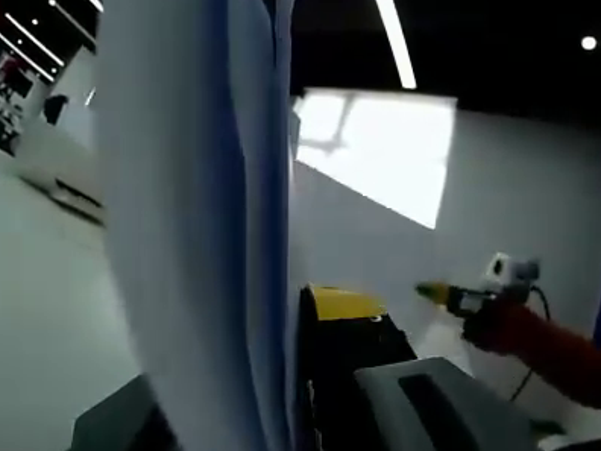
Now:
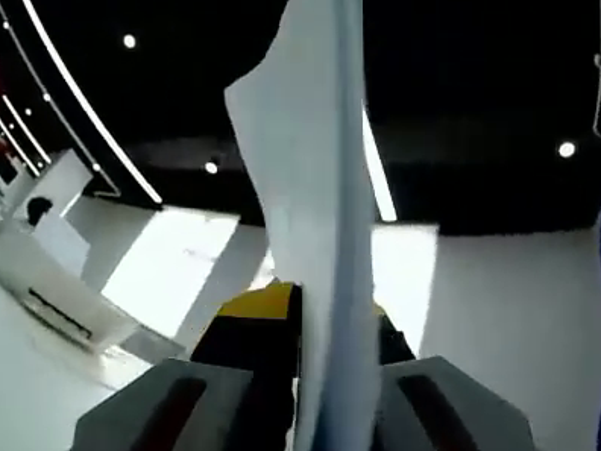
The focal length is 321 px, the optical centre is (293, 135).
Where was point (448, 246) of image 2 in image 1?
[465, 121]
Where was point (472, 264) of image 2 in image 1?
[489, 143]
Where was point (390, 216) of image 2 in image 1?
[410, 83]
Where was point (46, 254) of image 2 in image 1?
[71, 139]
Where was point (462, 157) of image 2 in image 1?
[483, 31]
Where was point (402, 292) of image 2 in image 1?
[419, 165]
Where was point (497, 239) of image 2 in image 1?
[514, 120]
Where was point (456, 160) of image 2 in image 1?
[476, 34]
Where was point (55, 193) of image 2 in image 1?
[72, 93]
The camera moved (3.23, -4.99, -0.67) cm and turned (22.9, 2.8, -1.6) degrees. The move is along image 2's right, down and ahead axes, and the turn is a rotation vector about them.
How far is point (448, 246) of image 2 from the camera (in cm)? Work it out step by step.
Same point in image 1: (465, 121)
Lens distortion: too large to triangulate
Estimated depth ≈ 247.6 cm
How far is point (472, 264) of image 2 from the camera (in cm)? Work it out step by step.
Same point in image 1: (489, 143)
Lens distortion: too large to triangulate
Estimated depth ≈ 222.3 cm
